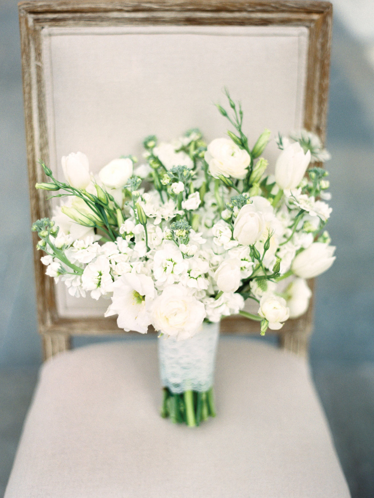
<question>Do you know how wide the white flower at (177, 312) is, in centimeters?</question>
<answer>Side to side, the width of the white flower at (177, 312) is about 5.2 centimeters.</answer>
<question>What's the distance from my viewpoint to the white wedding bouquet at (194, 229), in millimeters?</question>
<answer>The white wedding bouquet at (194, 229) lies at roughly 708 millimeters from the camera.</answer>
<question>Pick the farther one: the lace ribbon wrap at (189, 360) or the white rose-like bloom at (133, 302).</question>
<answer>Of the two, the lace ribbon wrap at (189, 360) and the white rose-like bloom at (133, 302), the farther is the lace ribbon wrap.</answer>
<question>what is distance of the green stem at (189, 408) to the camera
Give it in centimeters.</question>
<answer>Seen from the camera, the green stem at (189, 408) lies at a depth of 77.4 centimeters.</answer>
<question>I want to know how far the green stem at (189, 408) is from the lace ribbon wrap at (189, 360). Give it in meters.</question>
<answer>The distance separating the green stem at (189, 408) and the lace ribbon wrap at (189, 360) is roughly 0.063 meters.</answer>
